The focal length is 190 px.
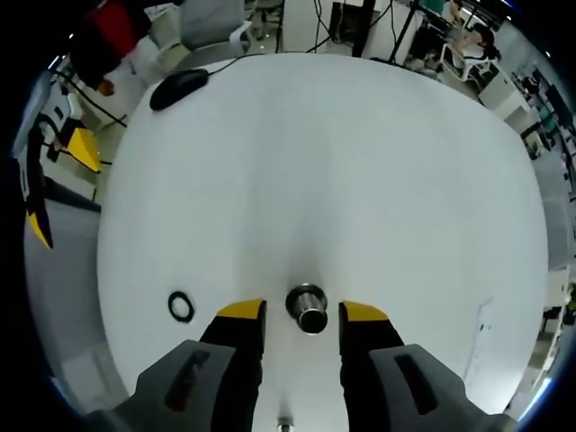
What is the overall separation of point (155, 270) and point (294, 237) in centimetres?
16.0

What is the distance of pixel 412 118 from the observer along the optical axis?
8.33 inches

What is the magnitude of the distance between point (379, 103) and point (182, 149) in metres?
0.269

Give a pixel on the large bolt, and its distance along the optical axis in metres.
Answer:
[309, 310], 0.101 metres

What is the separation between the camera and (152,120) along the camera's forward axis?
210mm

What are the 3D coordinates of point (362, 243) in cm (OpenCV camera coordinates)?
(6.4, 2.2, 17.4)

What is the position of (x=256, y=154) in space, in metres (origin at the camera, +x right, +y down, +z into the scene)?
(-0.042, -0.070, 0.193)

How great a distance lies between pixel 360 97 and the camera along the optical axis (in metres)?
0.215

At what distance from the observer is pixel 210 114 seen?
8.14 inches

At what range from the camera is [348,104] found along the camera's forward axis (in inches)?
8.30

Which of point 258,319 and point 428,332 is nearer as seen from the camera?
point 258,319

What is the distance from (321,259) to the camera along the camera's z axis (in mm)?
171

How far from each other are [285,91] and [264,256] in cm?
21.1

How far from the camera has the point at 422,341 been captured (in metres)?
0.150

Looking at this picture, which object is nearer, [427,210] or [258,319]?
[258,319]

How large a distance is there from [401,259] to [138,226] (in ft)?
0.989

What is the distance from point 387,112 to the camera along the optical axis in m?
0.211

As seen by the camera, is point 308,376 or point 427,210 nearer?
point 308,376
